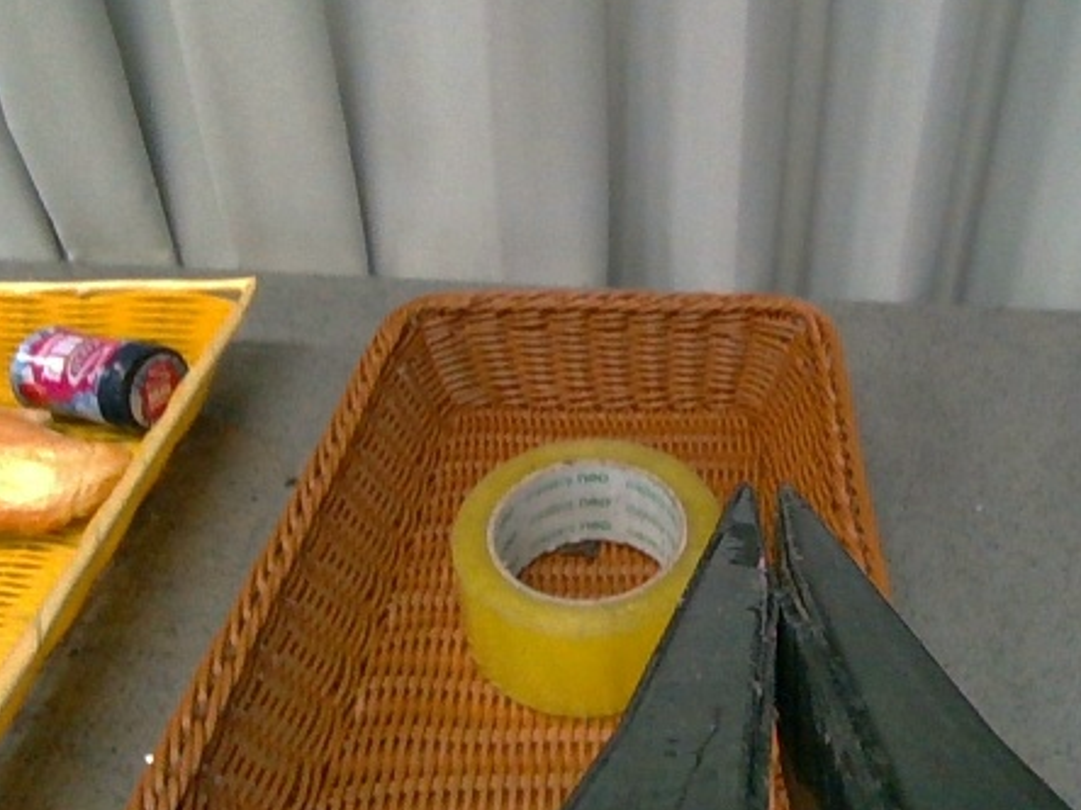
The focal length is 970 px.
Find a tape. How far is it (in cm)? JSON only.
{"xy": [568, 655], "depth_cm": 35.2}
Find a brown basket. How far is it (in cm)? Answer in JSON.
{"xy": [342, 728], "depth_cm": 36.9}
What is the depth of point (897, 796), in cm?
6.1
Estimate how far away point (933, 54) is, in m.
0.60
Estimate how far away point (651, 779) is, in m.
0.06
